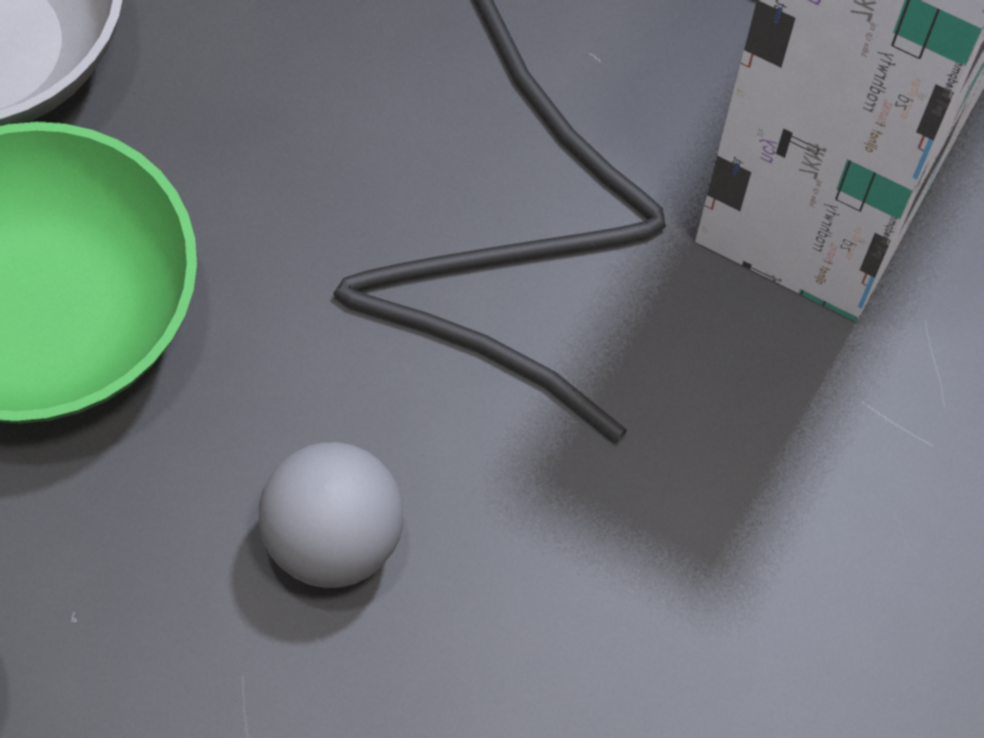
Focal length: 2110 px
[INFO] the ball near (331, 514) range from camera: 602 mm.
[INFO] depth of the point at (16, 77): 704 mm.
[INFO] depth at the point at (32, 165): 673 mm.
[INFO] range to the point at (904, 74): 562 mm.
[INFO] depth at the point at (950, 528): 651 mm.
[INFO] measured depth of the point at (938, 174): 706 mm.
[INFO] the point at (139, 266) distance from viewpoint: 671 mm.
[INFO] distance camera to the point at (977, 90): 687 mm.
